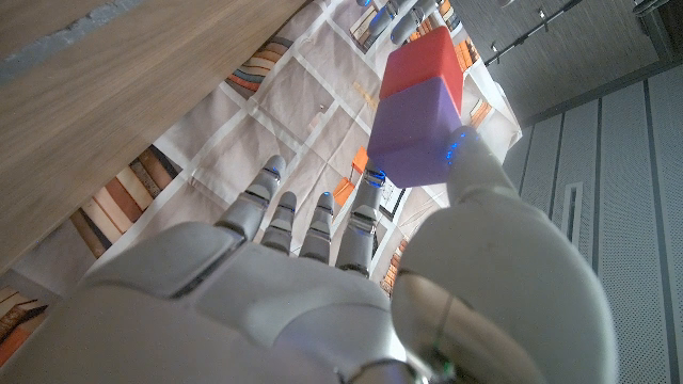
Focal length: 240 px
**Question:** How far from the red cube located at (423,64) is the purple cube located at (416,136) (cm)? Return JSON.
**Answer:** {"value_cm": 4.8}

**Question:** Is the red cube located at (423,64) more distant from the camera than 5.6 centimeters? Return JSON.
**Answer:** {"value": true}

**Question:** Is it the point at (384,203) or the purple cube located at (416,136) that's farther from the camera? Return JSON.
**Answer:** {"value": "point at (384,203)"}

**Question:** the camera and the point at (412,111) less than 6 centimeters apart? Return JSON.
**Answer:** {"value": false}

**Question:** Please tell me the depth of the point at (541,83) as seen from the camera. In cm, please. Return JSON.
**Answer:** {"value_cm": 167.3}

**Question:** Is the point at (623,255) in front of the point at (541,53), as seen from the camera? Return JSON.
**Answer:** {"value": true}

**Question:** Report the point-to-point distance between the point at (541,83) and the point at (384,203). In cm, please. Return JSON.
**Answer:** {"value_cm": 180.7}

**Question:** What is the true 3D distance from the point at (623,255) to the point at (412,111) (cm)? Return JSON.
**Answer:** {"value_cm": 148.4}

